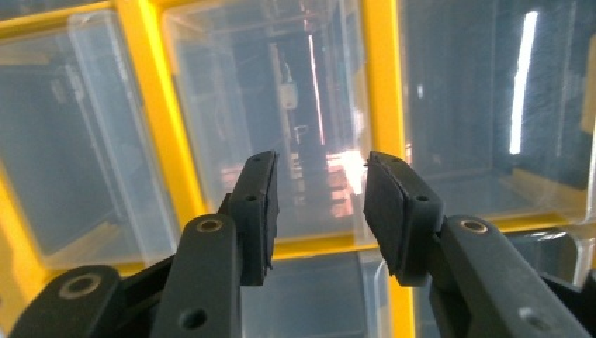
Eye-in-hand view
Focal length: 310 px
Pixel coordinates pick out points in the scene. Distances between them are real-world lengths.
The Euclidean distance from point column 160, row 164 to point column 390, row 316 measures 13.4 cm.
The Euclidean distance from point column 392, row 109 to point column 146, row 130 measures 10.3 cm.
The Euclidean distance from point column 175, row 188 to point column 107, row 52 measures 6.2 cm.
